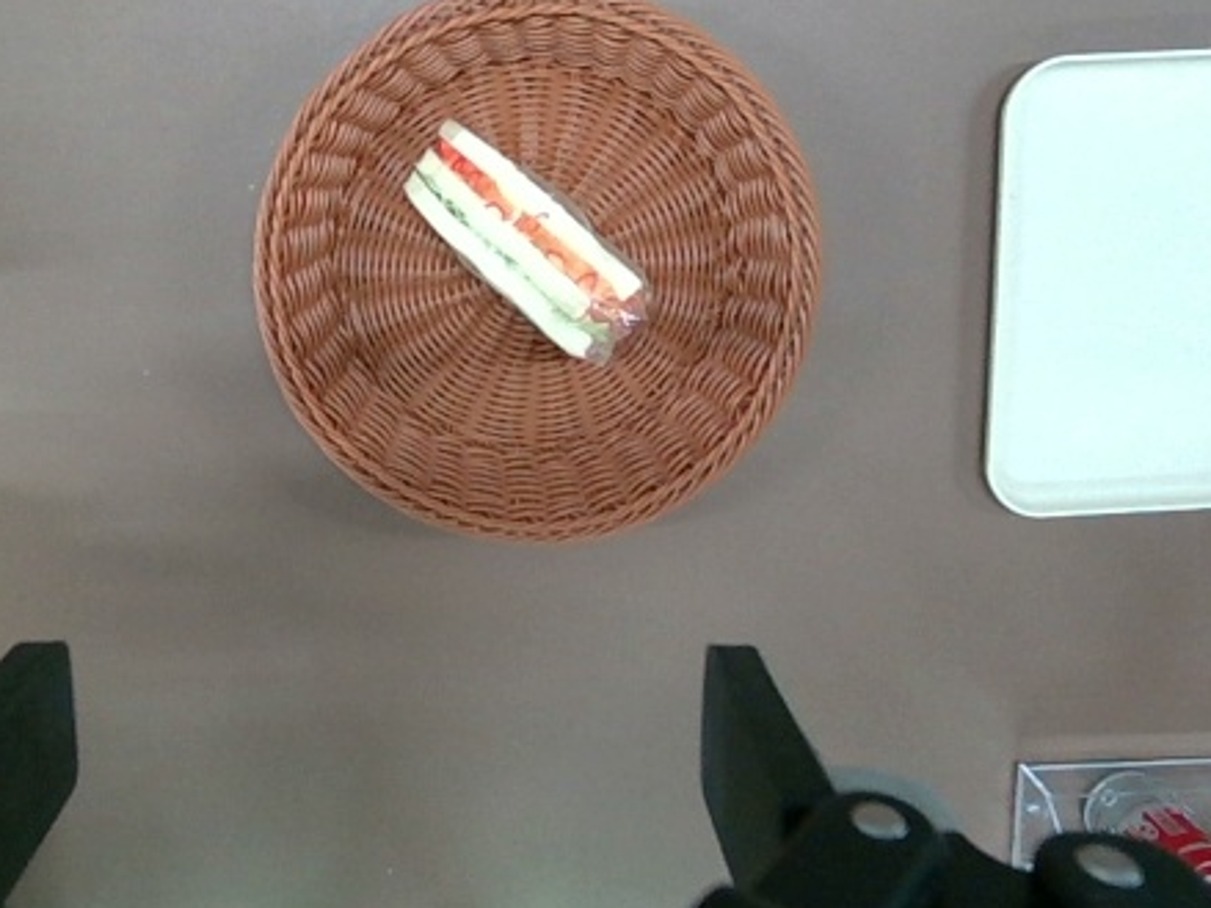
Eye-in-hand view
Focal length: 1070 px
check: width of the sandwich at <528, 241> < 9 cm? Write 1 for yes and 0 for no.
1

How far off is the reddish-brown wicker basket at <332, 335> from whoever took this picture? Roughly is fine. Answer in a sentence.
The reddish-brown wicker basket at <332, 335> sits 59 cm from the camera.

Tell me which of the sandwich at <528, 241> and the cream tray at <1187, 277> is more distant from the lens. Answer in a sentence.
Of the sandwich at <528, 241> and the cream tray at <1187, 277>, the more distant from the viewpoint is the cream tray.

